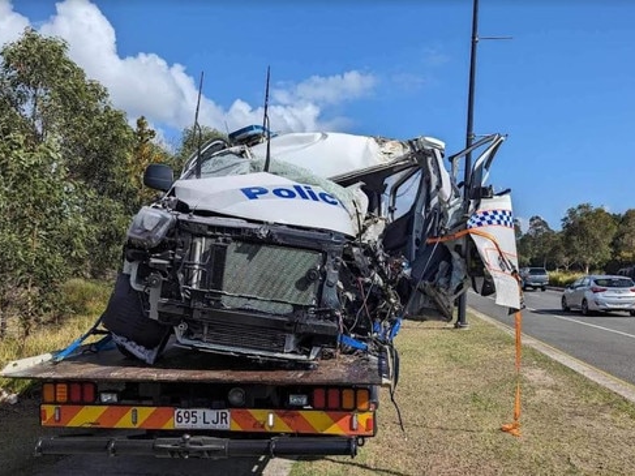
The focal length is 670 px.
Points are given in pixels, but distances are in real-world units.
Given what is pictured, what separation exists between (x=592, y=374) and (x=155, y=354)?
6.38 m

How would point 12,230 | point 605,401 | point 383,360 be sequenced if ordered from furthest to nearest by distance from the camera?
point 12,230 → point 605,401 → point 383,360

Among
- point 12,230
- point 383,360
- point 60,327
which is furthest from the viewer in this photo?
point 60,327

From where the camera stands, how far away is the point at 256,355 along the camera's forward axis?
4.56 metres

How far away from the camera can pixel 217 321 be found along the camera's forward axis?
14.8 feet

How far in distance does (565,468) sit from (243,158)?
3.68 meters

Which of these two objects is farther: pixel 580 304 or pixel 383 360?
pixel 580 304

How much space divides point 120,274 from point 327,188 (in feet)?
5.65

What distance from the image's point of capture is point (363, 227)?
19.0 feet

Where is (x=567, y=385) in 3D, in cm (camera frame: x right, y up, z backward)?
(301, -177, -831)

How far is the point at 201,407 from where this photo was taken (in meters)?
4.46

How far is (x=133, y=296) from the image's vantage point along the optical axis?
489cm

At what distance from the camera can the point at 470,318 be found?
1814cm

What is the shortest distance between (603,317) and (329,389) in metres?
20.3

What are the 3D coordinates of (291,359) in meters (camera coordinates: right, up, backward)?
(-0.18, -0.82, -4.57)

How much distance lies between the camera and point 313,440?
4283 millimetres

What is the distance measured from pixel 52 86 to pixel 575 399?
11154 mm

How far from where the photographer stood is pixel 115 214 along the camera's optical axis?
15494 millimetres

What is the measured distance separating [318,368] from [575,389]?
462 cm

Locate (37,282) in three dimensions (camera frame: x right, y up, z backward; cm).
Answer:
(-434, -69, -1021)

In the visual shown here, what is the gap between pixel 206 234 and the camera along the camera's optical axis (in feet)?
14.9

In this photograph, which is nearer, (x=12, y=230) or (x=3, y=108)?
(x=12, y=230)

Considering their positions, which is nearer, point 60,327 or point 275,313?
point 275,313
